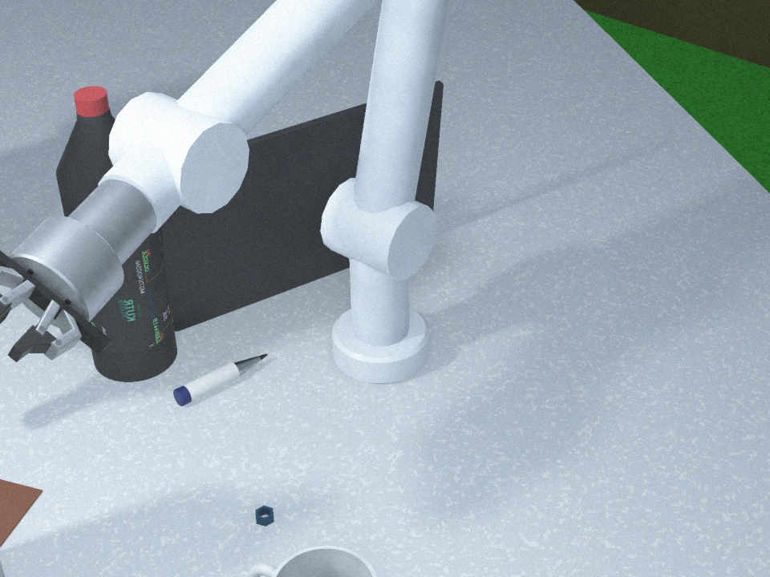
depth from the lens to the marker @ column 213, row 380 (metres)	1.26
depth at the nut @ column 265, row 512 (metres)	1.13
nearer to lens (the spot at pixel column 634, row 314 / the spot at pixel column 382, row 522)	spot at pixel column 382, row 522
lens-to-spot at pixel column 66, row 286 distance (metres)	0.89
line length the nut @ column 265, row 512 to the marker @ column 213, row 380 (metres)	0.18
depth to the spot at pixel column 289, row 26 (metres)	1.01
